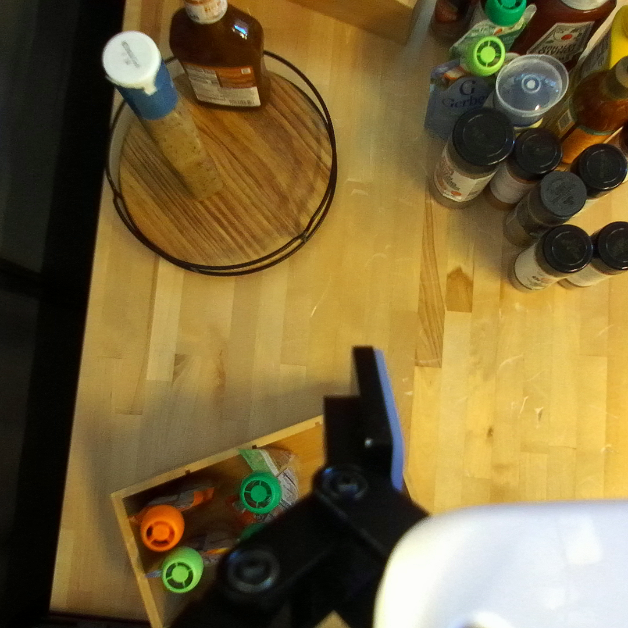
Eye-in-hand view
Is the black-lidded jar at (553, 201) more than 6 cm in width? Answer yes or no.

No

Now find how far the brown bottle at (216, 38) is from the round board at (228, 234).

Best guess: 19.2 cm.

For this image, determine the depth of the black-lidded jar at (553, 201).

Estimated at 54.0 cm.

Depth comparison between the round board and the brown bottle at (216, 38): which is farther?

The more distant is the round board.

